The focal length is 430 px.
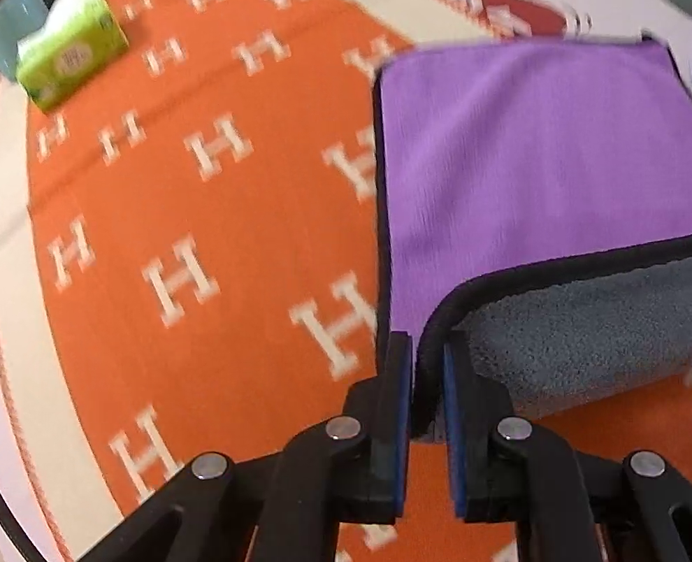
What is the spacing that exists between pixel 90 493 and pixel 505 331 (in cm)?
27.5

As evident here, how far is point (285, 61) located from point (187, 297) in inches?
8.62

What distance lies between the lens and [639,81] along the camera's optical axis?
0.273 meters

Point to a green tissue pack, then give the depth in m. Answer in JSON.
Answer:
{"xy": [72, 49], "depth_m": 0.355}

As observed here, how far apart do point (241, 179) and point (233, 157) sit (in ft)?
0.078

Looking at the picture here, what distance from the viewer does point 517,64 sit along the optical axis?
28.9 centimetres

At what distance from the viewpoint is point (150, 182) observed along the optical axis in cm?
30.9

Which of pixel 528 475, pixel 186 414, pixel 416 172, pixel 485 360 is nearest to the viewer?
pixel 528 475

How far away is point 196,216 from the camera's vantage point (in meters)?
0.288

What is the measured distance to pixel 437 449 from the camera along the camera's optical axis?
0.207 meters

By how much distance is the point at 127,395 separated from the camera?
9.66 inches

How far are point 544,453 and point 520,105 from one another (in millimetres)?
278

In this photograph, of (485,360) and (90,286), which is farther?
(90,286)

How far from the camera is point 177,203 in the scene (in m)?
0.295

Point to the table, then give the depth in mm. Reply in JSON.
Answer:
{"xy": [156, 182], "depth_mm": 308}

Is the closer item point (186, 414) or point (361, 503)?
point (361, 503)

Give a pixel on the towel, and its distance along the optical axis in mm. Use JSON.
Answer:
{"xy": [561, 154], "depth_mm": 255}

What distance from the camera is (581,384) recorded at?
0.388ft

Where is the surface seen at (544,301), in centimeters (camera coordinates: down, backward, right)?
(0.7, -11.5, 5.7)

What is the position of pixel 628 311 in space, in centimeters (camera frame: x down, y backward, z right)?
(1.2, -11.5, 8.9)
